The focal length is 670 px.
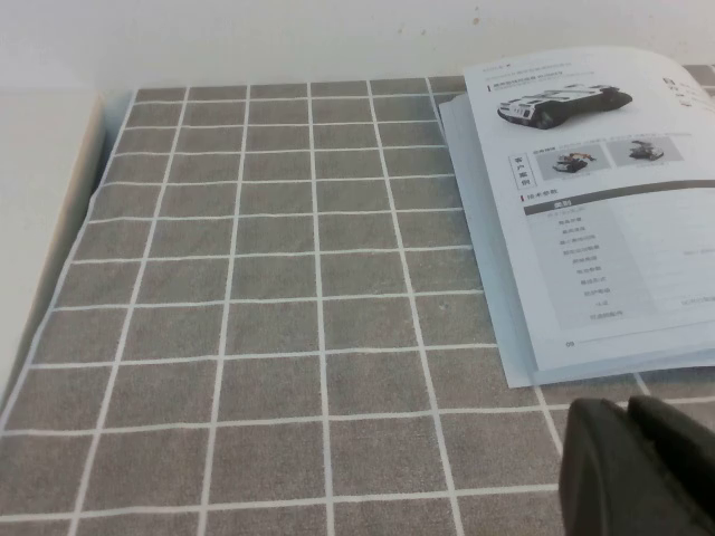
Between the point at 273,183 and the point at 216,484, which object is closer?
the point at 216,484

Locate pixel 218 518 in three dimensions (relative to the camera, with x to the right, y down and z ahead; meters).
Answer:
(-0.054, 0.098, 0.274)

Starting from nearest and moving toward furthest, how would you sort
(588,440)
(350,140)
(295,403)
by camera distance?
1. (588,440)
2. (295,403)
3. (350,140)

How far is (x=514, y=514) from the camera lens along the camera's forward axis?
0.277 meters

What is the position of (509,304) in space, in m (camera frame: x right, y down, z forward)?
(0.086, 0.015, 0.371)

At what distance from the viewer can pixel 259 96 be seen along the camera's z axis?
1.848 ft

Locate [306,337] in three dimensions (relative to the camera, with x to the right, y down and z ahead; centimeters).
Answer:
(-2.4, 3.2, 35.1)

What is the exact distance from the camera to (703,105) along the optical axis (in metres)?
0.458

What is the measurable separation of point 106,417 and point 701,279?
29.7 cm

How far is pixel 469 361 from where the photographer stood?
340 mm

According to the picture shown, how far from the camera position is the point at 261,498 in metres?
0.281

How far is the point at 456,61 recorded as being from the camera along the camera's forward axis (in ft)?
1.922

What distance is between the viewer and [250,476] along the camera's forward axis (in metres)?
0.289

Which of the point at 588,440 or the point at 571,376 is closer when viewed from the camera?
the point at 588,440

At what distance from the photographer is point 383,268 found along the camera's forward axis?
394 millimetres

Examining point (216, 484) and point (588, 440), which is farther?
point (216, 484)

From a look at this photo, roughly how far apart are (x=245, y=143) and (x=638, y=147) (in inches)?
10.65

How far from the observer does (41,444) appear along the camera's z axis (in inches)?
11.81

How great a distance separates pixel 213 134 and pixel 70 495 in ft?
1.003

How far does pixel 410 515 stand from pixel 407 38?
41.6 cm

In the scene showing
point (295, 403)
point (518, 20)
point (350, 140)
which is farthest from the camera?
point (518, 20)

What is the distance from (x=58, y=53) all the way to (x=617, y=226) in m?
0.446

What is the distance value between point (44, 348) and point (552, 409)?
252 mm
